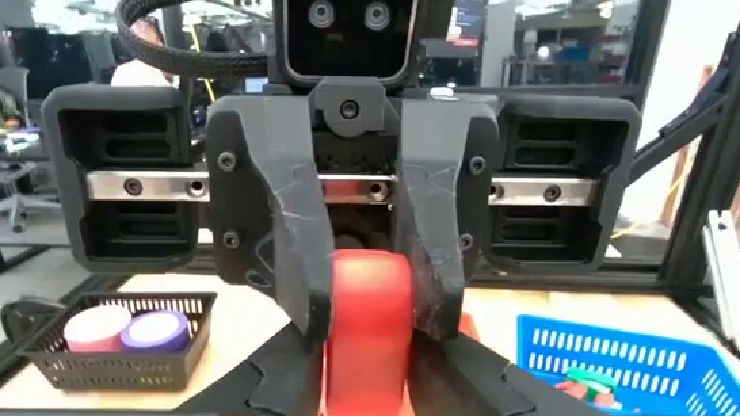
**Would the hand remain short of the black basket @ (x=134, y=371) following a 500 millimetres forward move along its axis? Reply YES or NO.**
NO

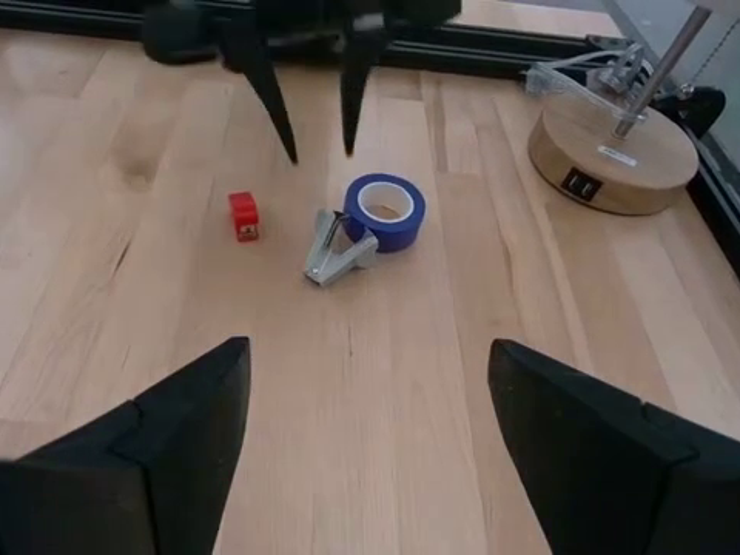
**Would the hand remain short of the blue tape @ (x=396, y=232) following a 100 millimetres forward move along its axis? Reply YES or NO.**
YES

